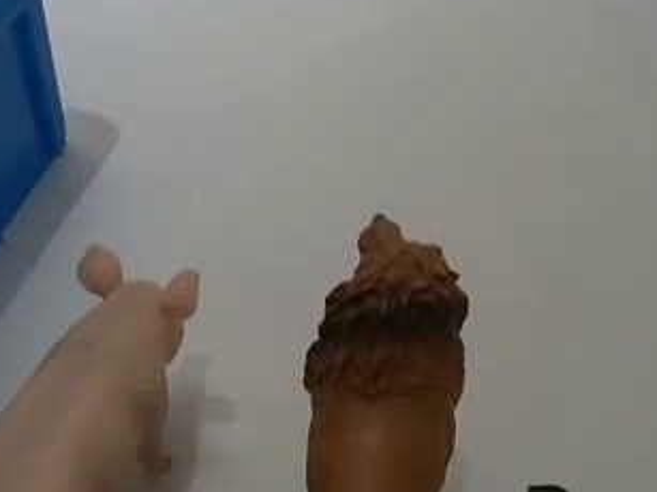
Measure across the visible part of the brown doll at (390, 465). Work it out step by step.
Physical size ≈ 2.6 cm
Opposite edges: (308, 451), (443, 474)
Apparent size = √((443 - 308)² + (474 - 451)²) = 137 px
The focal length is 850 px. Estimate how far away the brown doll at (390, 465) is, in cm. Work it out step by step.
Depth = focal length × physical size / apparent size = 850 × 2.6 / 137 = 16.1 cm
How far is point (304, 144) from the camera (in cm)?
31.3
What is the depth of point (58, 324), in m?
0.244
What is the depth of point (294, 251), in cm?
27.3
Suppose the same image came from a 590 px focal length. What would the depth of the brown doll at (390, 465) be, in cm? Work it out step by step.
Depth = focal length × physical size / apparent size = 590 × 2.6 / 137 = 11.2 cm
